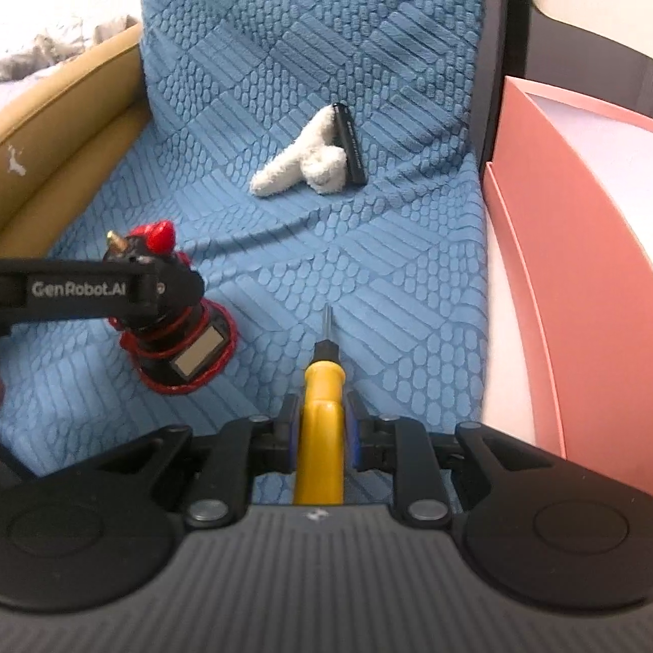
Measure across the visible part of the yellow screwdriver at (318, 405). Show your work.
Actual size ≈ 1.4 cm
Edges: (303, 404), (343, 407)
Apparent size = √((343 - 303)² + (407 - 404)²) = 40 px
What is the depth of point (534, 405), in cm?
18.6
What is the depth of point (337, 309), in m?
0.25
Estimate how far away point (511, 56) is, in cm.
22.9
